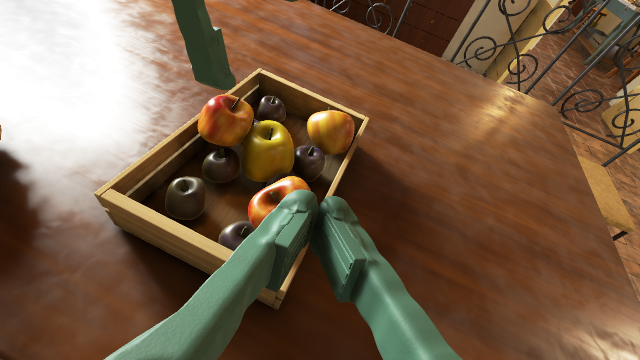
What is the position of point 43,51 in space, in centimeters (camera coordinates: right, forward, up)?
(-44.4, 43.4, 20.6)

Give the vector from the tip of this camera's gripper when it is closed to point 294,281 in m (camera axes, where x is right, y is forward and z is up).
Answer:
(-0.025, 0.169, -0.095)

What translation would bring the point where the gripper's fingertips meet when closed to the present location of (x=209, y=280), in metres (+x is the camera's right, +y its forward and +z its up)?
(-0.027, -0.061, -0.009)

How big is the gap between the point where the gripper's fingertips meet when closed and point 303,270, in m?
0.200

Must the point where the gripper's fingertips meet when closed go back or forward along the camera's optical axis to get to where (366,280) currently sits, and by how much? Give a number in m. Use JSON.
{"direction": "back", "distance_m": 0.040}

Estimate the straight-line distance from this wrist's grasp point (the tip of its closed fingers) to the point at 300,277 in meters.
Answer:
0.197

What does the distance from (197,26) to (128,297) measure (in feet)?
0.818

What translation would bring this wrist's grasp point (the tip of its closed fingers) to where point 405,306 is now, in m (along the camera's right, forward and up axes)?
(0.030, -0.051, -0.020)

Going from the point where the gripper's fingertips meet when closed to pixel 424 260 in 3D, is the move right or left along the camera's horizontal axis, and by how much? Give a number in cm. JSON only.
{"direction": "right", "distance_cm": 14.3}

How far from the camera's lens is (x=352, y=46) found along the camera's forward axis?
72.8cm

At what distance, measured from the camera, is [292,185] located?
0.260m

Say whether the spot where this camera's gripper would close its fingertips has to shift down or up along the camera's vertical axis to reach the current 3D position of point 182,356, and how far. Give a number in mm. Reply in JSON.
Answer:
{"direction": "down", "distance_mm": 18}

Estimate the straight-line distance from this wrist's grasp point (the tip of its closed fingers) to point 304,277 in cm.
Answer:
19.8

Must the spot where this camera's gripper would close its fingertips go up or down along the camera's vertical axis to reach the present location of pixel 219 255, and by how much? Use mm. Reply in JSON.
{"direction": "down", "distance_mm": 49}

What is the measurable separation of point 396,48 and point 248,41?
433 millimetres

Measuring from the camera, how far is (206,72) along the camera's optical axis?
18.5cm

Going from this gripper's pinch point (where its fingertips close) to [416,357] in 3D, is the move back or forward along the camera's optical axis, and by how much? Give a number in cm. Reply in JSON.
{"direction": "back", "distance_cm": 6.3}

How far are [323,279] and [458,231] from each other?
22.9 cm

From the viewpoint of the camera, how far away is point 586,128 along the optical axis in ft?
8.693

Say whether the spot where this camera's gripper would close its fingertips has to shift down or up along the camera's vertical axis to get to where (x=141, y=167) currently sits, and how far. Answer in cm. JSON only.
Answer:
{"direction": "up", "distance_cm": 3.2}
